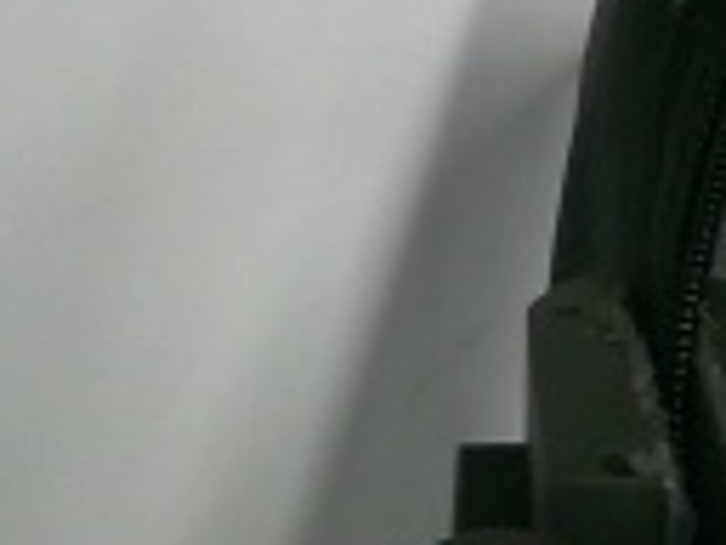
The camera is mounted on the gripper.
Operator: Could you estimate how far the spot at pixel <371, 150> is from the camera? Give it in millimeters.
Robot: Approximately 188 millimeters
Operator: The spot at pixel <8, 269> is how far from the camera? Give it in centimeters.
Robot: Approximately 17.3 centimeters
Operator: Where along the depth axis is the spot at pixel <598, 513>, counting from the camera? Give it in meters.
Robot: Approximately 0.079 meters
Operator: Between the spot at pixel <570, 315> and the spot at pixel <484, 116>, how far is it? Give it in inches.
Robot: Approximately 3.6 inches
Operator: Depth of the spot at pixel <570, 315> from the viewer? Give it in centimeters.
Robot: Approximately 10.7 centimeters
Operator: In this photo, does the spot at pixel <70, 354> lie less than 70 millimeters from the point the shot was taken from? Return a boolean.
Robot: False
